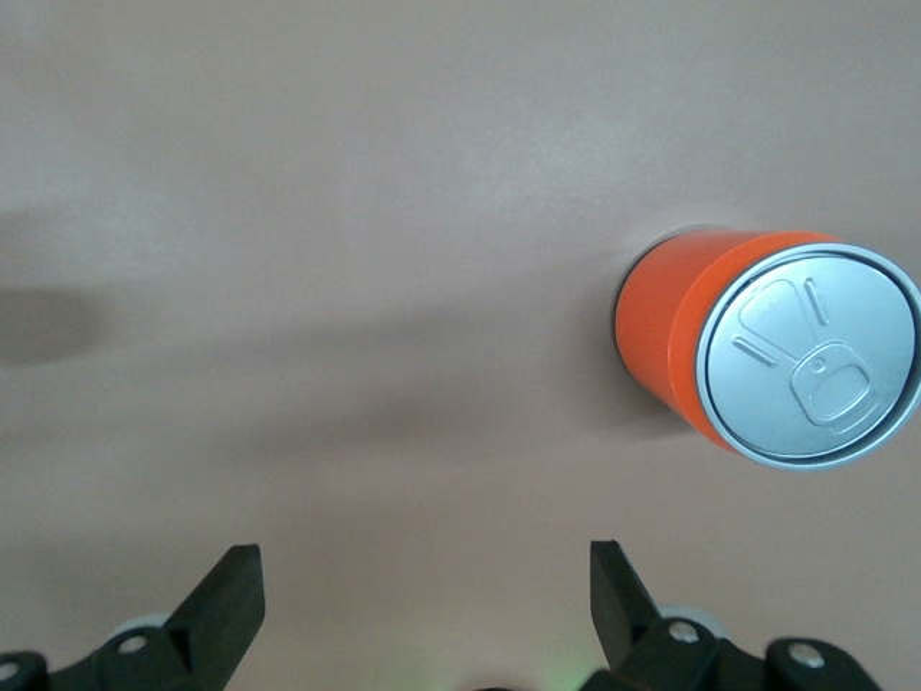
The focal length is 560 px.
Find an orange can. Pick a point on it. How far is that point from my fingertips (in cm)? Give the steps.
Where the fingertips would meet: at (427, 550), depth ≈ 16.4 cm
Orange can: at (740, 324), depth ≈ 38.5 cm
Forward = object depth - fingertip depth = 38.5 - 16.4 = 22.1 cm
Right of the fingertips ≈ 20.3 cm
Down from the fingertips ≈ -7.6 cm
Straight-line distance = √(forward² + right² + down²) = √(22.1² + 20.3² + (-7.6)²) = 31.0 cm
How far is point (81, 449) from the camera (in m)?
0.635
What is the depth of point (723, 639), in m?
0.105
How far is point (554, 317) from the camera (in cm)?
59.1
